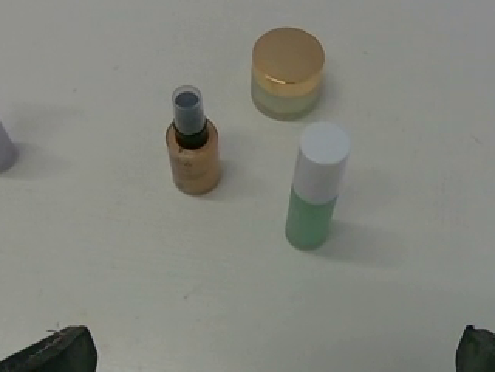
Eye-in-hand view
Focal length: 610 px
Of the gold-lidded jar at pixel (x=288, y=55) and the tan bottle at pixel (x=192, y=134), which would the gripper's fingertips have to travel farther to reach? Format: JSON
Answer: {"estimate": "gold-lidded jar"}
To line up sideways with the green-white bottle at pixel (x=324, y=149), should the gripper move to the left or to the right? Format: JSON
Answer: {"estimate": "right"}
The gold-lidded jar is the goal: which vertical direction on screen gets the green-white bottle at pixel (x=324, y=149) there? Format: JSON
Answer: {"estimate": "up"}
